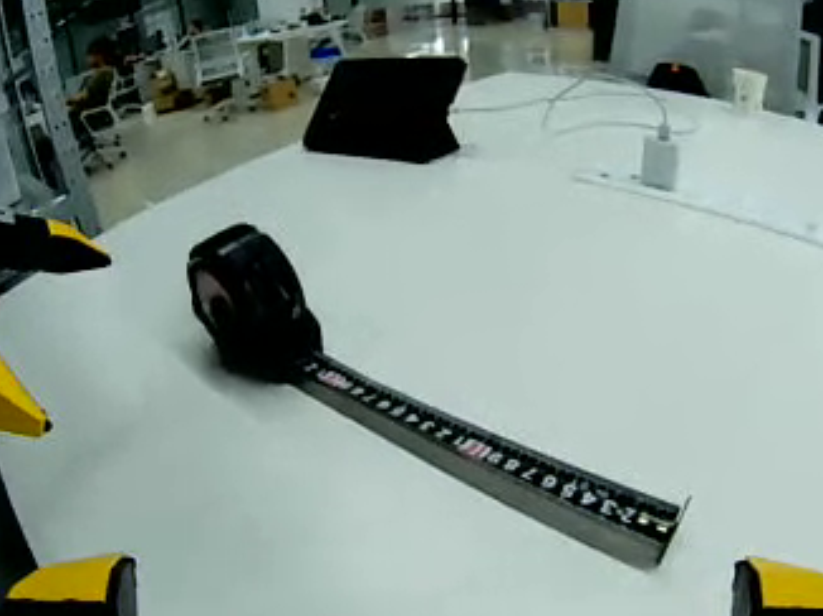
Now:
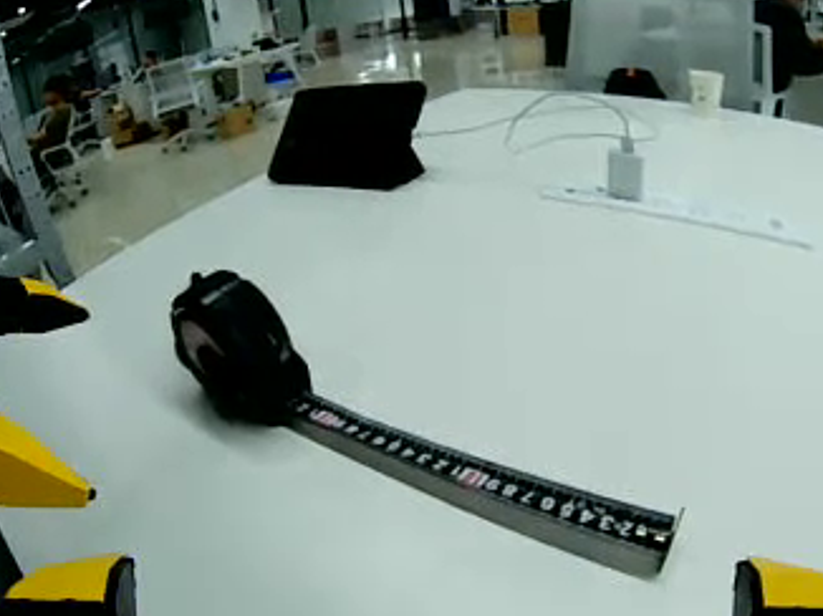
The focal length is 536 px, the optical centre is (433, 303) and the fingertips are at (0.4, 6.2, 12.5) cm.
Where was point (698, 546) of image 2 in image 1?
[700, 538]
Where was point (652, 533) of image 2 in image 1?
[654, 522]
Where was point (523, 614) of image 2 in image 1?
[515, 595]
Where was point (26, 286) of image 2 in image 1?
[50, 226]
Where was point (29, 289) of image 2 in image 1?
[52, 229]
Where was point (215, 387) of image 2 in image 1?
[225, 340]
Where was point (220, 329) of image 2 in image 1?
[234, 280]
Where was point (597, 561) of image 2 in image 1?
[596, 547]
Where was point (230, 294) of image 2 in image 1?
[247, 246]
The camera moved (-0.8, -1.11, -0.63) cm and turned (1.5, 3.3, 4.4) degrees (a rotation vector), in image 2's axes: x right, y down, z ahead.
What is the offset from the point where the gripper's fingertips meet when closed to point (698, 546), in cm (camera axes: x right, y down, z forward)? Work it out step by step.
Match in image 1: (700, 538)
Lens distortion: too large to triangulate
Depth ≈ 20.9 cm
Right of the camera ≈ 12.3 cm
Down from the camera ≈ 11.3 cm
From the fingertips = (right, down, depth) − fingertips = (12.3, 11.3, 20.9) − (0.4, 6.2, 12.5) = (11.9, 5.1, 8.4) cm
Between the fingers? no
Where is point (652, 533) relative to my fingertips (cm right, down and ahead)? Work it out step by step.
Match in image 1: (654, 522)
Lens distortion: too large to triangulate
Depth ≈ 20.6 cm
Right of the camera ≈ 9.6 cm
Down from the camera ≈ 10.1 cm
From the fingertips = (right, down, depth) − fingertips = (9.6, 10.1, 20.6) − (0.4, 6.2, 12.5) = (9.2, 3.9, 8.1) cm
Between the fingers? no
